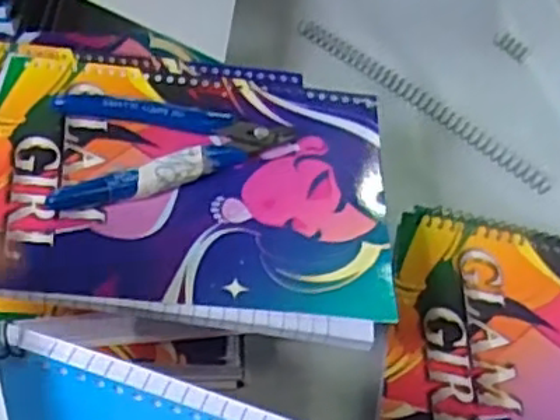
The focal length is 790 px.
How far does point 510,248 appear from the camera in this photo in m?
0.429

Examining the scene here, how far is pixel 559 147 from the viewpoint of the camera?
0.531 m

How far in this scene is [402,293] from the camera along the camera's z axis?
0.412m

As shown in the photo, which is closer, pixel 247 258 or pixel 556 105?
pixel 247 258

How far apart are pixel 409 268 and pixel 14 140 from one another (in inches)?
8.38

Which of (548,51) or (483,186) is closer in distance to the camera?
(483,186)

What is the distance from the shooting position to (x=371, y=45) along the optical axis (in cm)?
57.7

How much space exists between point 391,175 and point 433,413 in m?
0.185

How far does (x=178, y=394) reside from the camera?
23.9cm

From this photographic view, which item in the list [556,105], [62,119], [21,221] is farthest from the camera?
[556,105]

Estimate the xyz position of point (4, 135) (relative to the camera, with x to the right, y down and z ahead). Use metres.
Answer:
(-0.135, -0.037, 0.382)

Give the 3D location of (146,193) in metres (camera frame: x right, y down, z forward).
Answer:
(-0.061, -0.007, 0.360)

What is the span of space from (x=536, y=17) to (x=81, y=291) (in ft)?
1.461

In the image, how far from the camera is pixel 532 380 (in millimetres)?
386

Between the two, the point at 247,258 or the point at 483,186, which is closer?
the point at 247,258

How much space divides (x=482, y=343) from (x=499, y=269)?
0.046m

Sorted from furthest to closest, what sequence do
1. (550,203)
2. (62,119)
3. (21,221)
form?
(550,203)
(62,119)
(21,221)

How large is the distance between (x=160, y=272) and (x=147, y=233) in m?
0.024

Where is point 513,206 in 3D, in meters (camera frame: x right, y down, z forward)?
(0.146, -0.002, 0.499)

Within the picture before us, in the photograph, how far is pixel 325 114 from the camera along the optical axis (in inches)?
16.50

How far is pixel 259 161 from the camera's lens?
0.391 metres

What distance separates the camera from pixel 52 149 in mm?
380

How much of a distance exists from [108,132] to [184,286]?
0.331 feet
